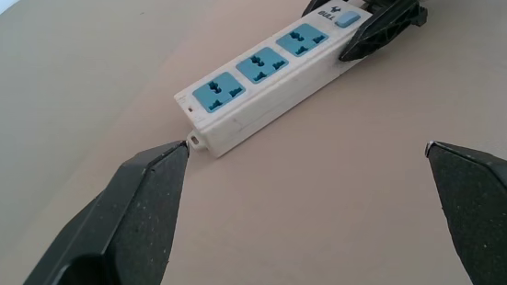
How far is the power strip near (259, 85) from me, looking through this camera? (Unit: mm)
About 283 millimeters.
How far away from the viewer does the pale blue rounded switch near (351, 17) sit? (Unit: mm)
Its depth is about 308 millimeters.
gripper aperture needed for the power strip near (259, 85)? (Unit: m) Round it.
Something like 0.06 meters.
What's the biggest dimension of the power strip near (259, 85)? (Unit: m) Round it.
Somewhere around 0.17 meters.
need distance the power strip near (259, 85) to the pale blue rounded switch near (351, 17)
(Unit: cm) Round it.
Roughly 10 centimeters in a straight line.
